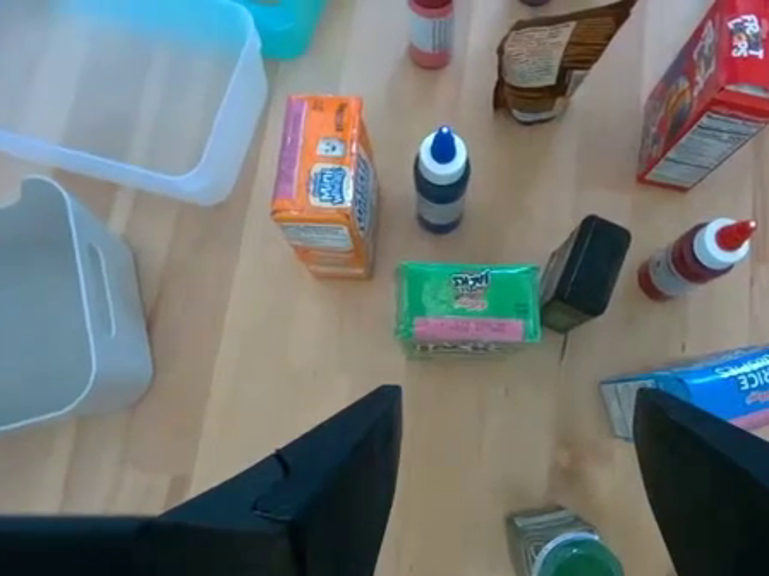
With x increasing rightward, is the step dx from the image centre to the green-lidded jar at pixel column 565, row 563 positive?
Options: no | yes

yes

Cutting away the image from the top down, is the green-lidded jar gone before the green packet at pixel column 466, row 302?
Options: no | yes

no

To slide the green-lidded jar to the nearest side edge of the photo, which way should it move, right or left?
Options: left | right

right

